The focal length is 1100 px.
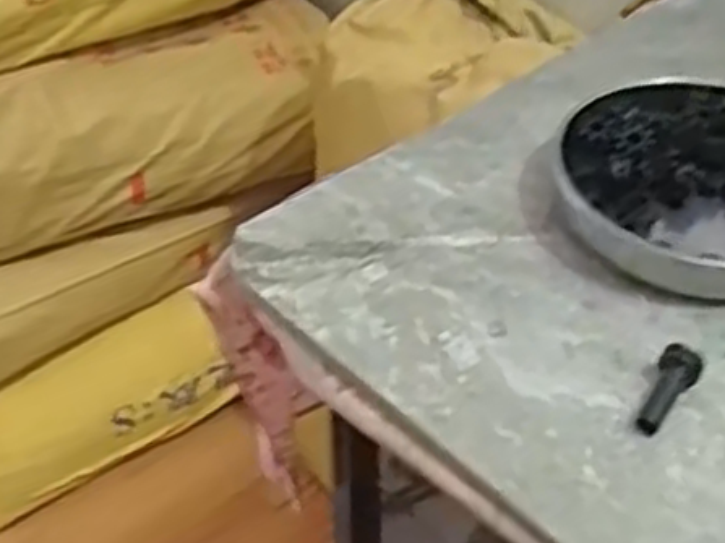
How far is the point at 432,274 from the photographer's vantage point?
1.625 ft

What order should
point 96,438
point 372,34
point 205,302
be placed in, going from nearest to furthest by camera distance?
point 205,302, point 372,34, point 96,438

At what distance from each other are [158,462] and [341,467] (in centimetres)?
80.1

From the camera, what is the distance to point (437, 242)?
512 mm

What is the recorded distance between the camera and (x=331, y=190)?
541 millimetres

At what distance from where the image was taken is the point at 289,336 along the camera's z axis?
18.88 inches

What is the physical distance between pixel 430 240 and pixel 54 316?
0.837 m

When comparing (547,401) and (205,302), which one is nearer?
(547,401)

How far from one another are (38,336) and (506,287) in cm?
87.3

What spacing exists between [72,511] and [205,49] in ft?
1.933

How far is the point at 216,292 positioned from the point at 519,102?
0.634 ft

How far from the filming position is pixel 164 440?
1.444 m

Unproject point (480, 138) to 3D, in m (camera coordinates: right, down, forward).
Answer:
(0.061, -0.068, 0.567)

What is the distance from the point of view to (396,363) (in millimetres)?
450

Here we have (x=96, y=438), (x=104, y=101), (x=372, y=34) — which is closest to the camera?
(x=372, y=34)

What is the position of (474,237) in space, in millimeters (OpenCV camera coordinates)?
(52, -16, 516)

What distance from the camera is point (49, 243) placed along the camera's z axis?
4.070 feet

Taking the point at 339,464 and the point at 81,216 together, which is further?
the point at 81,216

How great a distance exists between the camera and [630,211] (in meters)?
0.511

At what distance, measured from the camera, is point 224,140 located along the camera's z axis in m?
1.291

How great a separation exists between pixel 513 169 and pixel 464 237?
0.058 m

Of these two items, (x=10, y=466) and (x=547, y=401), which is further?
(x=10, y=466)

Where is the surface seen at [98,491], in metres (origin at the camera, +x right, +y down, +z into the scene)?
(-0.329, 0.276, 1.393)
